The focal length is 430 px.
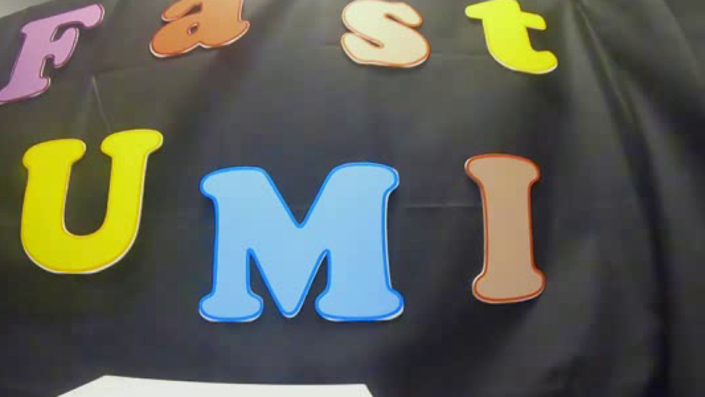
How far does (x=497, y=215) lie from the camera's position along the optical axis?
74.1cm

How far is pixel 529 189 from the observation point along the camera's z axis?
2.495 ft

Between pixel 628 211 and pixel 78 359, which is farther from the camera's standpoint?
pixel 628 211

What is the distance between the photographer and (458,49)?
0.877 metres

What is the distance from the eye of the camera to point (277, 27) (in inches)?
34.17

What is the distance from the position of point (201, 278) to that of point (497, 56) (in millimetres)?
790

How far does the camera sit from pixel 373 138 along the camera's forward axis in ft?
2.582

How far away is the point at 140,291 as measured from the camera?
2.220 feet

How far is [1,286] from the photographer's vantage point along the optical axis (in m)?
0.631

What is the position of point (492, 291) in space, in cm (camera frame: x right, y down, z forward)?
(24.3, 17.3, 70.1)

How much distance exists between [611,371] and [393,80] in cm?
74.4

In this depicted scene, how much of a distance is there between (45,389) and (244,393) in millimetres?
480

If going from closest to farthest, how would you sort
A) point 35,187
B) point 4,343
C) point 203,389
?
point 203,389, point 4,343, point 35,187

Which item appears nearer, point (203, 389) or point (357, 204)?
point (203, 389)

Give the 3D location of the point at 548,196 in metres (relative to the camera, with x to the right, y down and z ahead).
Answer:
(0.365, -0.020, 0.760)

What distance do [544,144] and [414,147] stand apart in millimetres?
262

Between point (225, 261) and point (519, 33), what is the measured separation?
851mm

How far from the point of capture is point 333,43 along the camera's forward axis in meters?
0.860

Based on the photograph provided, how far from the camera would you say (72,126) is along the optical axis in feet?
2.526

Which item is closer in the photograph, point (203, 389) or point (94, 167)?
point (203, 389)

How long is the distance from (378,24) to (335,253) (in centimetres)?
57.8

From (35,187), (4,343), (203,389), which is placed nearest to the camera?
(203,389)

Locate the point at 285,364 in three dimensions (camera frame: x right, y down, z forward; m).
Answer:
(-0.110, 0.311, 0.657)
